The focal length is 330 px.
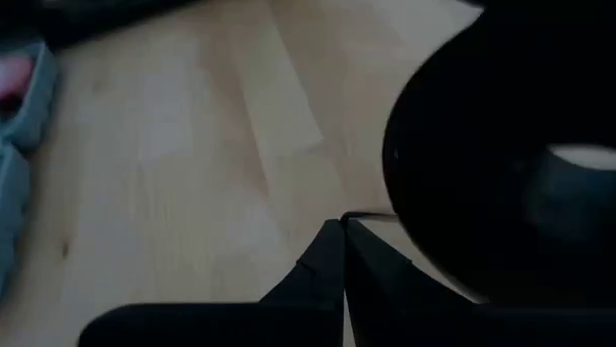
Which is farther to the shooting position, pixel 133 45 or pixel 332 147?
pixel 133 45

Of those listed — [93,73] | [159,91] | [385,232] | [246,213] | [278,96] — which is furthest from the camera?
[93,73]

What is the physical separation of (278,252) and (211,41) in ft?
0.695

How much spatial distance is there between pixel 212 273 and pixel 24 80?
0.248m

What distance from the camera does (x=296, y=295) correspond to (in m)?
0.060

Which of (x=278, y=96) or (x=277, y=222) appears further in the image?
(x=278, y=96)

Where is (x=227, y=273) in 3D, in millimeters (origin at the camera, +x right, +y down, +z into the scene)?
(-43, 54, 178)

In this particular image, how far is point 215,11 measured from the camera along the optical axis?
0.325 metres

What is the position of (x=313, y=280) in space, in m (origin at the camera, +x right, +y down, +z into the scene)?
(0.001, 0.021, 0.065)

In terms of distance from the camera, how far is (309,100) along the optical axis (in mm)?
235

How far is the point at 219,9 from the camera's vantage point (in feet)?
1.064

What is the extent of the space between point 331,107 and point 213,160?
8.7 centimetres

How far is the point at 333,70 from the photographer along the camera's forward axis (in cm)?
24.8

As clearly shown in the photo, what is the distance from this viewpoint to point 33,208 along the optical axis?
0.755ft

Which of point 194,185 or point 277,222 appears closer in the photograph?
point 277,222

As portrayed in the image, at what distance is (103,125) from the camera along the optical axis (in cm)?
26.4

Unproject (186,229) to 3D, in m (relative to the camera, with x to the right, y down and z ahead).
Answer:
(-0.072, 0.034, 0.197)

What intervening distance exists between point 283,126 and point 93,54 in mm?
232

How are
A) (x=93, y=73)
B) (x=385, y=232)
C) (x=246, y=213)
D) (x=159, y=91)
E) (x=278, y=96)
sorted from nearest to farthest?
1. (x=385, y=232)
2. (x=246, y=213)
3. (x=278, y=96)
4. (x=159, y=91)
5. (x=93, y=73)

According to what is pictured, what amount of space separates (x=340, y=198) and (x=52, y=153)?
23.0cm

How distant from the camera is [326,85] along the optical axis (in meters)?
0.240

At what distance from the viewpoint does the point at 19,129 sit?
0.248m

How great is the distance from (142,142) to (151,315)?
0.238 meters
